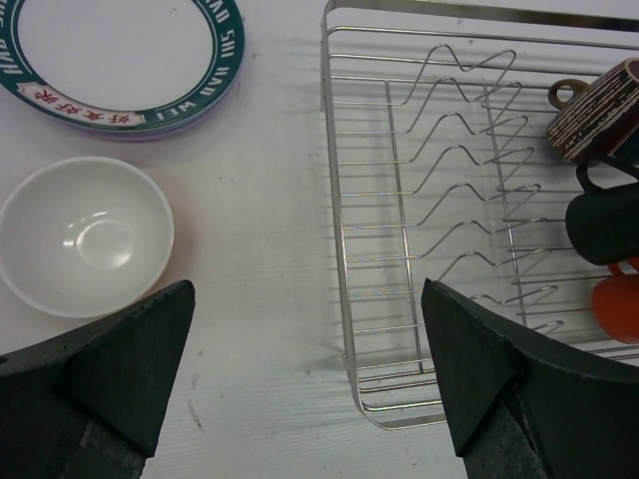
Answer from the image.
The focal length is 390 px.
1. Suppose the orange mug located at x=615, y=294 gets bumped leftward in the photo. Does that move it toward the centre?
Yes
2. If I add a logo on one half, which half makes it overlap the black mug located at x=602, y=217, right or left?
Right
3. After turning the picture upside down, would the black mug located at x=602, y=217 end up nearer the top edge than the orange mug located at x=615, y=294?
No
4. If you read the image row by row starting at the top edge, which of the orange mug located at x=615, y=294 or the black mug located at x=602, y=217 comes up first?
The black mug
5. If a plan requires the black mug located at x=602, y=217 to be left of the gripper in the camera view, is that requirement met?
No
